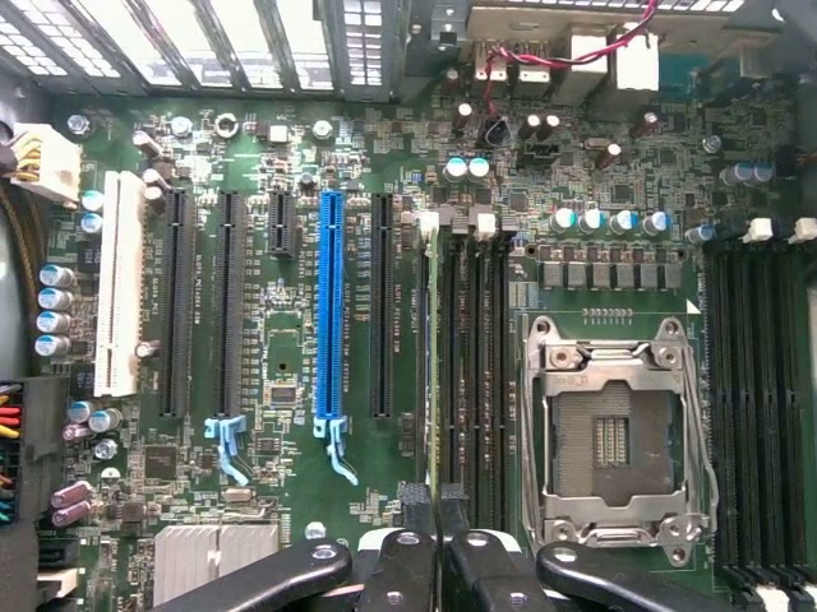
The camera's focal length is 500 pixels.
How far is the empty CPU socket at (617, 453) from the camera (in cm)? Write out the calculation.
True size ≈ 8.5 cm
Edges: (617, 547), (619, 339)
Size in pixels = √((619 - 617)² + (547 - 339)²) = 208 px
Depth = focal length · true size / size in pixels = 500 · 8.5 / 208 = 20.4 cm
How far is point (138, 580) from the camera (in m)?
0.20
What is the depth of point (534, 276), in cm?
21.4
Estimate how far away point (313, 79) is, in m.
0.20
